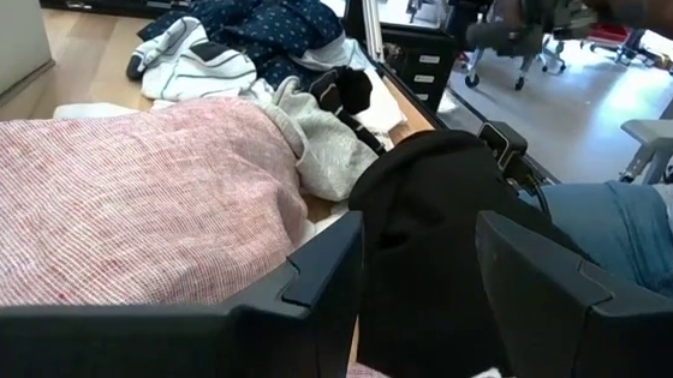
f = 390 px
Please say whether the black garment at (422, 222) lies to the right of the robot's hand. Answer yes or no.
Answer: yes
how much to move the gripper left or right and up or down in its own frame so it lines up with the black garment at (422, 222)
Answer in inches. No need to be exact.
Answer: 1 inch right, then 2 inches down
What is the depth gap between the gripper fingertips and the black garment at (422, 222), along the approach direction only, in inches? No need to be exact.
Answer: about 4 inches
